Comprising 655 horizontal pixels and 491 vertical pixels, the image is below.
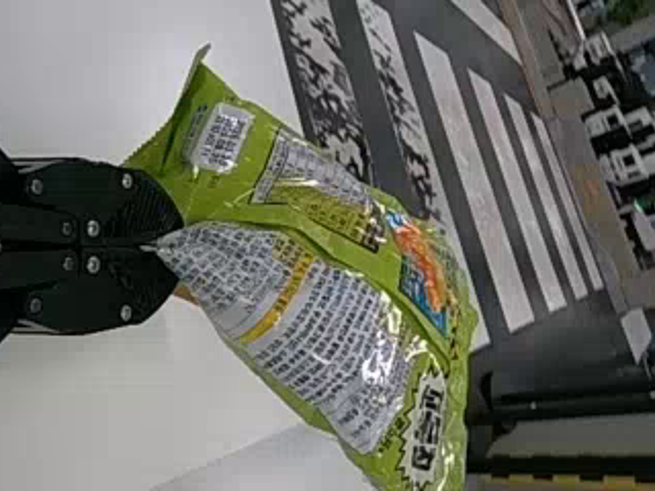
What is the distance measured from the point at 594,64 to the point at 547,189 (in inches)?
164.40

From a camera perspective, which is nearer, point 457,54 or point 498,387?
point 498,387

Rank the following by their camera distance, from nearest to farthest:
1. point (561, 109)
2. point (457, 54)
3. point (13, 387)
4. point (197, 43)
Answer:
point (13, 387) < point (197, 43) < point (457, 54) < point (561, 109)

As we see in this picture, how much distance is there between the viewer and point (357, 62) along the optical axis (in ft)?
8.016

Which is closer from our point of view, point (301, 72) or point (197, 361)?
point (197, 361)

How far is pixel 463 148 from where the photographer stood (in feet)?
10.625

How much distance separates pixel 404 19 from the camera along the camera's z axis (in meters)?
3.180

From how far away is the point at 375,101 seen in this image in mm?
2465

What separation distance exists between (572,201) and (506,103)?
1.725 meters

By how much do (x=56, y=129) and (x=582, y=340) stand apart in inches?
176.11

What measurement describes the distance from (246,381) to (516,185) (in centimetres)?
398.3

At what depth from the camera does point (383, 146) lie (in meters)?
2.370

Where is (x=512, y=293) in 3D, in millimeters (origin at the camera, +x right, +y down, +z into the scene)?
(1279, 333, 3089)

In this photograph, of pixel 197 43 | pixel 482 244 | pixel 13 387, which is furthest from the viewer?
pixel 482 244

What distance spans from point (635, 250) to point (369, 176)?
7.468 m

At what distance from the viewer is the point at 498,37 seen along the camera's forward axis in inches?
208.84

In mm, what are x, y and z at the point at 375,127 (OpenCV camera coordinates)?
(255, -627, 2370)

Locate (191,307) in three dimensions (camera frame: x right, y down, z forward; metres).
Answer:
(-0.124, 0.057, 0.402)

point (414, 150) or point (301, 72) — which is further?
point (414, 150)

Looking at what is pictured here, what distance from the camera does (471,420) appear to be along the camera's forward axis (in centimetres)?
207.7

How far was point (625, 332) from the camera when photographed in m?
5.436

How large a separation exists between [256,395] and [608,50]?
30.496 ft

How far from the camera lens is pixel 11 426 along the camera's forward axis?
0.280m
